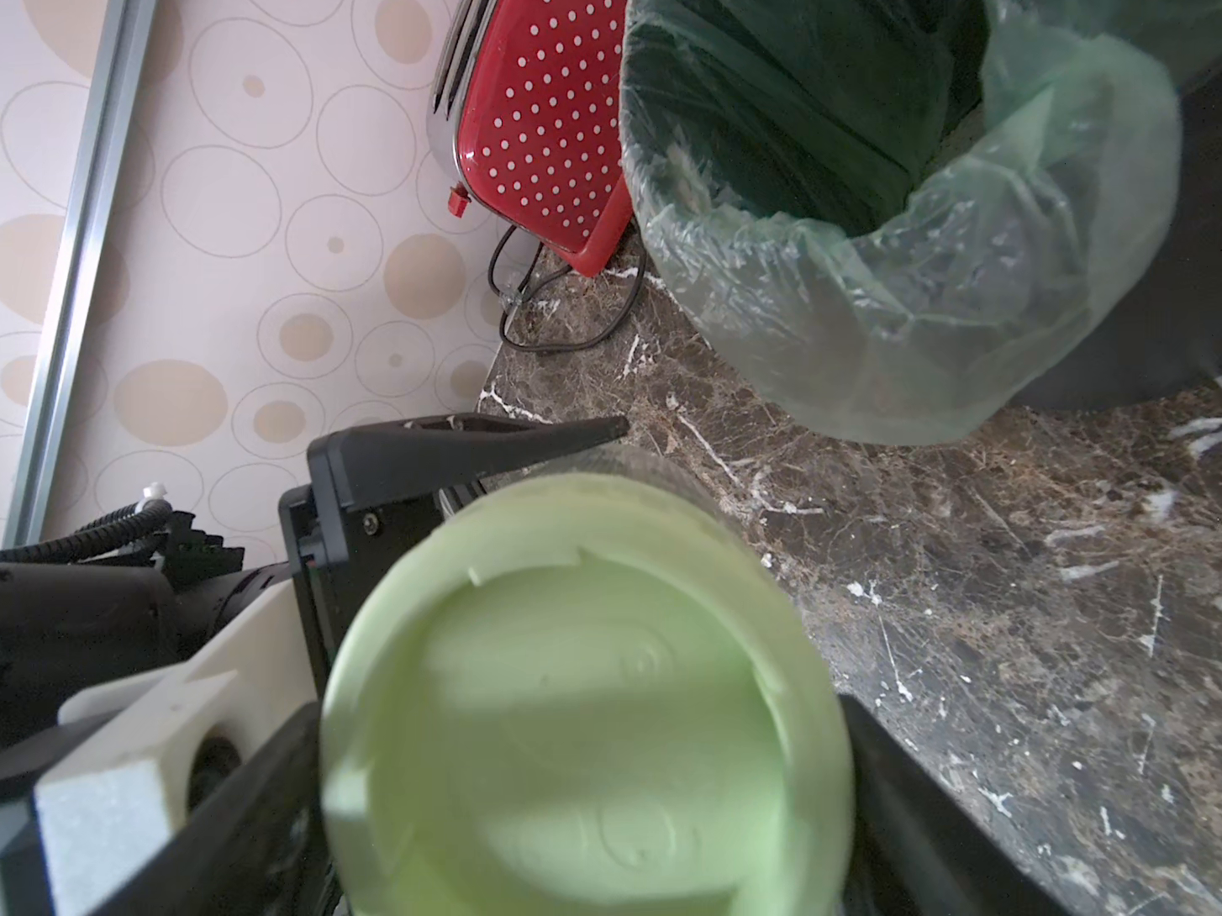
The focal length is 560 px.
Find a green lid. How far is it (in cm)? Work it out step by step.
Position in the image: (588, 742)
Edge pixels: (326, 694), (834, 694)
Apparent size = 834 - 326 = 508 px
Physical size ≈ 6.4 cm
Distance = focal length · physical size / apparent size = 560 · 6.4 / 508 = 7.1 cm
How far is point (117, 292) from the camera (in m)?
0.567
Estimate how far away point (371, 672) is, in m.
0.073
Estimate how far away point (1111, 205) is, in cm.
9.2
